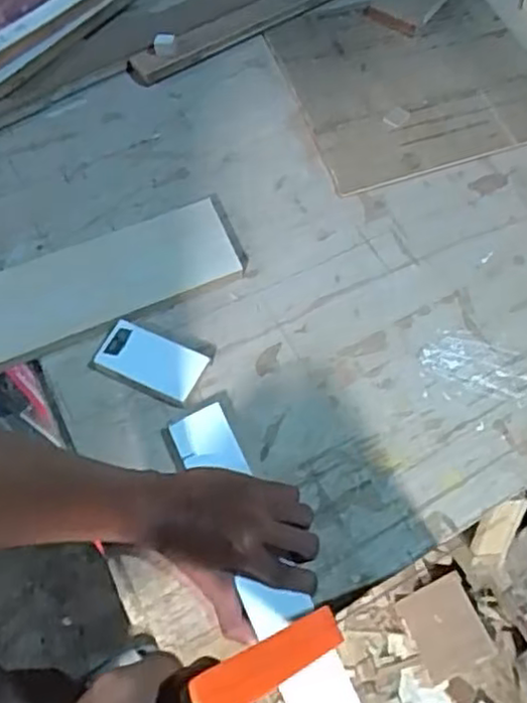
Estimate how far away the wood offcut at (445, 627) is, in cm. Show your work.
Edges: (423, 587), (468, 673)
Real span ≈ 16.1 cm
Span in pixels = √((468 − 423)² + (673 − 587)²) = 97 px
Focal length ≈ 670 px
Distance = focal length × real span / span in pixels = 670 × 16.1 / 97 = 111.2 cm
